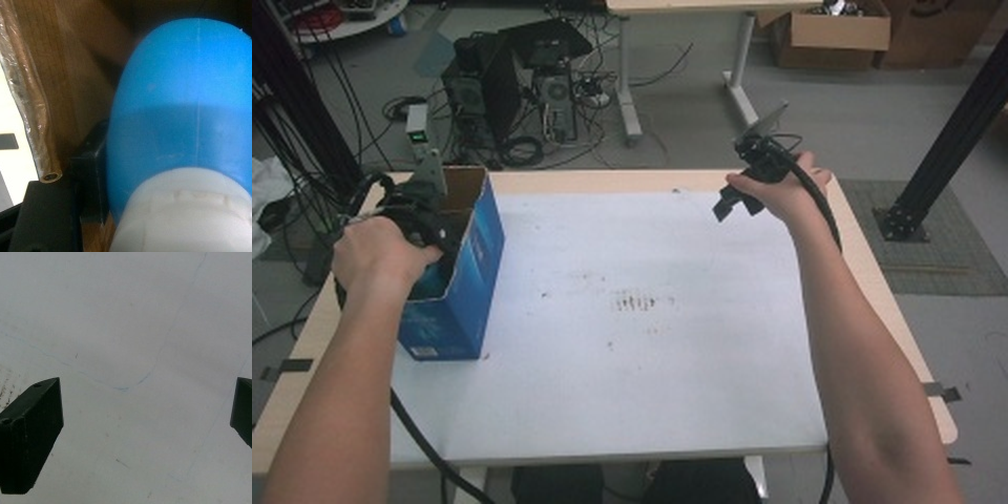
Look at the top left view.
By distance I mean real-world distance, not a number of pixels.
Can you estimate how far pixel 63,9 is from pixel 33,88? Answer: ~36 mm.
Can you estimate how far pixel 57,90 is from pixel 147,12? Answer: ~153 mm.
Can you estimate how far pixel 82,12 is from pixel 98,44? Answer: ~22 mm.
